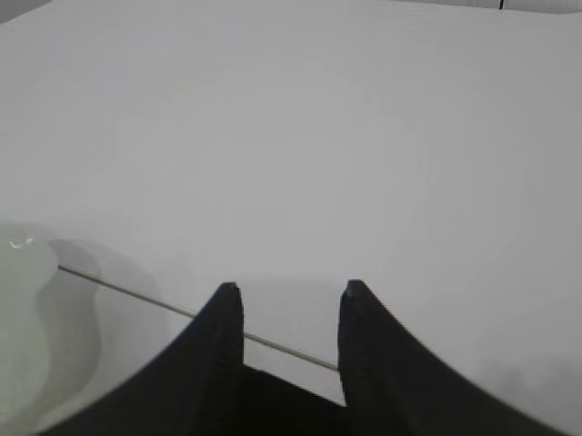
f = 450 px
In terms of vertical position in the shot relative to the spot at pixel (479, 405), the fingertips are further up.
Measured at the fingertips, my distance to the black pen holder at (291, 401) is 4 centimeters.
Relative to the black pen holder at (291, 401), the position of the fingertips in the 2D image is higher.
